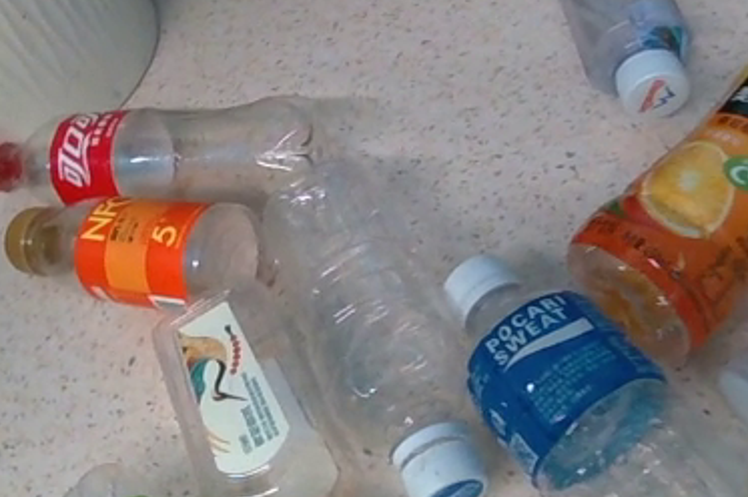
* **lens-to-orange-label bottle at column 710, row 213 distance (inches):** 11.7
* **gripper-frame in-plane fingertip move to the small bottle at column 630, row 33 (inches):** 5.3 right, then 1.6 down
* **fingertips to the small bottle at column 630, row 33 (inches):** 13.2
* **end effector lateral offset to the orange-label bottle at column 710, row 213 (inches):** 5.3 right
